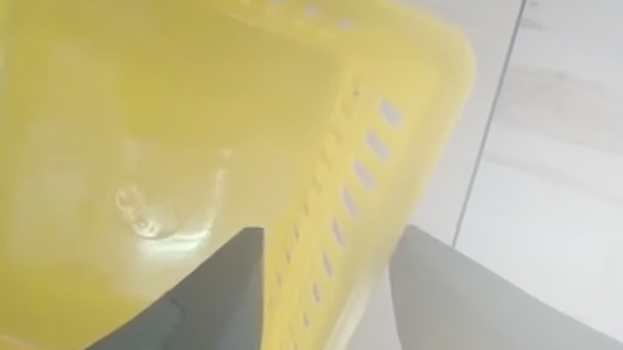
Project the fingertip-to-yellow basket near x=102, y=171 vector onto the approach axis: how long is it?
Approximately 8.3 cm
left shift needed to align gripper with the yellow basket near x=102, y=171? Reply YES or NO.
YES
